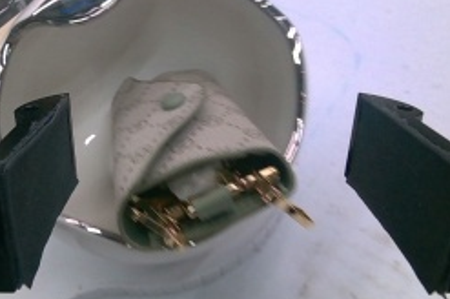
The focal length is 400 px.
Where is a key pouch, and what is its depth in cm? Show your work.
Pixel: (194, 155)
Edges: (116, 169), (272, 145)
Apparent size = sqrt((272 - 116)**2 + (169 - 145)**2) = 158 px
True size ~ 5.5 cm
Distance from the camera = focal length * true size / apparent size = 400 * 5.5 / 158 = 13.9 cm
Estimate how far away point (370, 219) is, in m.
0.20
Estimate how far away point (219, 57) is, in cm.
20.2
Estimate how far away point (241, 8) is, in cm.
18.1
